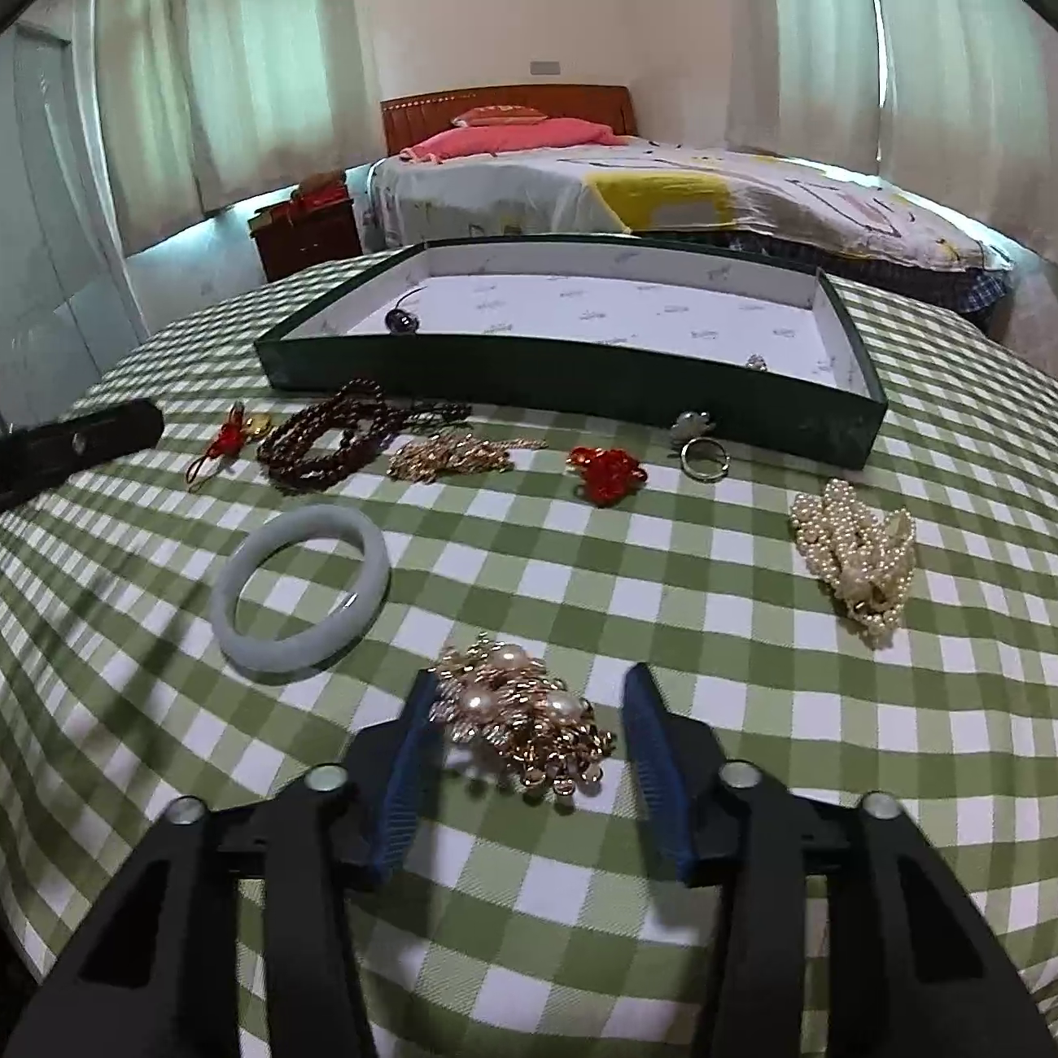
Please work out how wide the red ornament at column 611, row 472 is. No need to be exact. Roughly 0.02m
